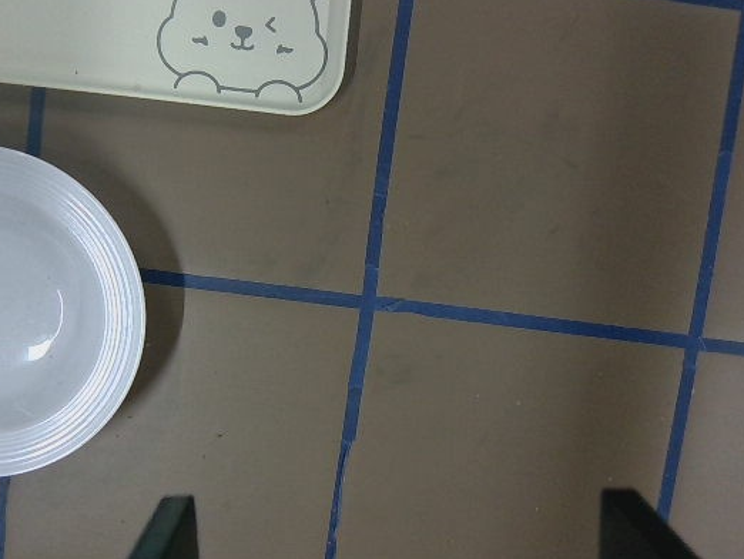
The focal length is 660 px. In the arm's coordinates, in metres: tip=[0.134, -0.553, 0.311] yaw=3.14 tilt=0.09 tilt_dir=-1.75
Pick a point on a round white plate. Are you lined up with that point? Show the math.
Round white plate: at (17, 307)
Spot straight below the gripper: (357, 338)
Offset right in the image ≈ -0.238 m
Offset up in the image ≈ 0.029 m
Image right, in the arm's axes = (cos(yaw), sin(yaw)) = (cos(3.14), sin(3.14)) = (-1.000, 0.002)
Image up, in the arm's axes = (-sin(yaw), cos(yaw)) = (-0.002, -1.000)
Move = offset right * image right + offset up * image up = -0.238 * (-1.000, 0.002) + 0.029 * (-0.002, -1.000) = (0.238, -0.029) m
New position = tip + move = (0.134, -0.553) + (0.238, -0.029) = (0.372, -0.582) m
Distance to move = sqrt(0.238^2 + (-0.029)^2) = 0.240 m
Lined up (within 0.02 m)? 0.240 >= 0.02, so no
